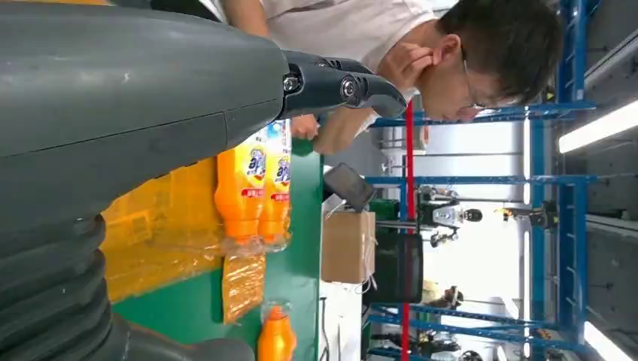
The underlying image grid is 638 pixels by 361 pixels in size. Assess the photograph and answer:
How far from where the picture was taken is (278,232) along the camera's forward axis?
1.847 feet
